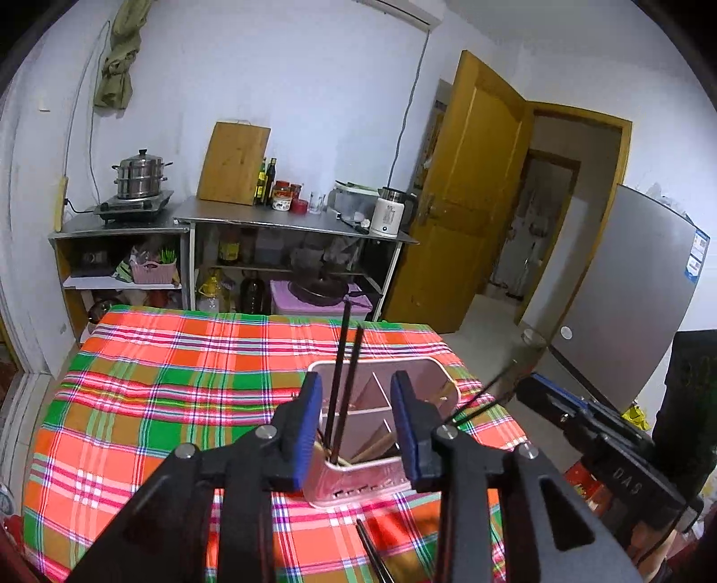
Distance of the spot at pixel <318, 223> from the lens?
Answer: 126.3 centimetres
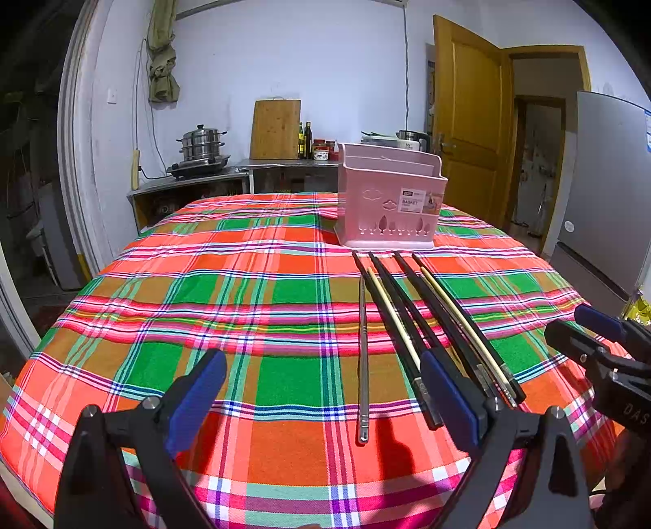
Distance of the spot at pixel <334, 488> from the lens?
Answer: 9.6 centimetres
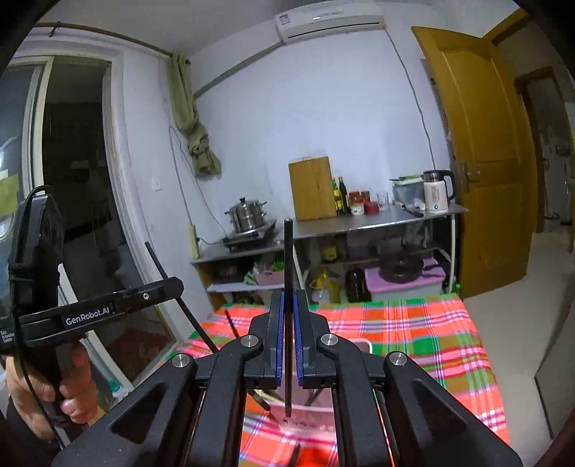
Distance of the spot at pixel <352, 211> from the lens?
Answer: 147.2 centimetres
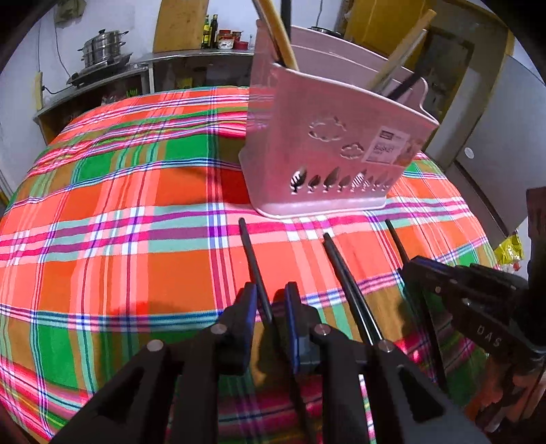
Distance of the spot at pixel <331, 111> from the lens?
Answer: 9.8 centimetres
